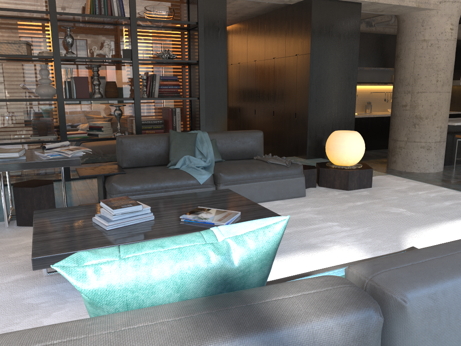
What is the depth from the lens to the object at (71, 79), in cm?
533.7
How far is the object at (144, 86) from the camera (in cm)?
552.5
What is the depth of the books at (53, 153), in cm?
355.4
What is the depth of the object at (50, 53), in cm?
498.4
